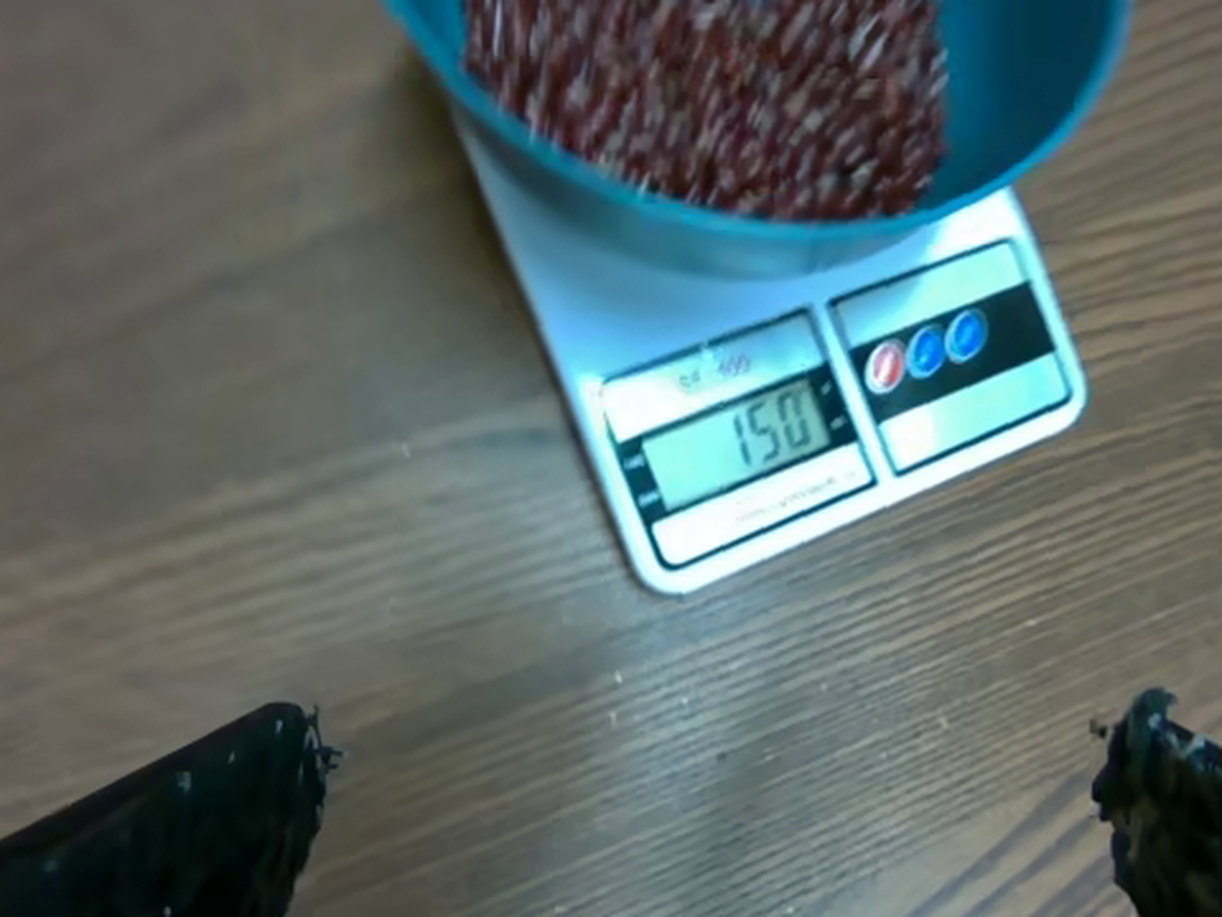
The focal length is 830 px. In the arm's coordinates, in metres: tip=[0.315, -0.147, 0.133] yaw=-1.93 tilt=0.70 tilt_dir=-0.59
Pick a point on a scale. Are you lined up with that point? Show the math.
Scale: pixel (927, 434)
Where the gripper would land, going straight down: (626, 690)
Error right in the image ≈ 0.086 m
Error up in the image ≈ 0.074 m
Image right, in the arm's axes = (cos(yaw), sin(yaw)) = (cos(-1.93), sin(-1.93)) = (-0.352, -0.936)
Image up, in the arm's axes = (-sin(yaw), cos(yaw)) = (0.936, -0.352)
Move = error right × image right + error up × image up = 0.086 × (-0.352, -0.936) + 0.074 × (0.936, -0.352) = (0.039, -0.107) m
Target = tip + move = (0.315, -0.147) + (0.039, -0.107) = (0.354, -0.254) m
Distance to move = √(0.039² + (-0.107)²) = 0.114 m
Lined up (within 0.02 m)? 0.114 ≥ 0.02, so no
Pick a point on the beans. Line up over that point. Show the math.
Beans: pixel (724, 105)
Where the gripper would land, going straight down: (626, 690)
Error right in the image ≈ 0.016 m
Error up in the image ≈ 0.147 m
Image right, in the arm's axes = (cos(yaw), sin(yaw)) = (cos(-1.93), sin(-1.93)) = (-0.352, -0.936)
Image up, in the arm's axes = (-sin(yaw), cos(yaw)) = (0.936, -0.352)
Move = error right × image right + error up × image up = 0.016 × (-0.352, -0.936) + 0.147 × (0.936, -0.352) = (0.132, -0.067) m
Target = tip + move = (0.315, -0.147) + (0.132, -0.067) = (0.447, -0.214) m
Distance to move = √(0.132² + (-0.067)²) = 0.148 m
Already lined up (within 0.02 m)? 0.148 ≥ 0.02, so no
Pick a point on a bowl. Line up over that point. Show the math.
Bowl: pixel (1042, 115)
Where the gripper would land, going straight down: (626, 690)
Error right in the image ≈ 0.081 m
Error up in the image ≈ 0.128 m
Image right, in the arm's axes = (cos(yaw), sin(yaw)) = (cos(-1.93), sin(-1.93)) = (-0.352, -0.936)
Image up, in the arm's axes = (-sin(yaw), cos(yaw)) = (0.936, -0.352)
Move = error right × image right + error up × image up = 0.081 × (-0.352, -0.936) + 0.128 × (0.936, -0.352) = (0.091, -0.121) m
Target = tip + move = (0.315, -0.147) + (0.091, -0.121) = (0.406, -0.268) m
Distance to move = √(0.091² + (-0.121)²) = 0.151 m
Already lined up (within 0.02 m)? 0.151 ≥ 0.02, so no
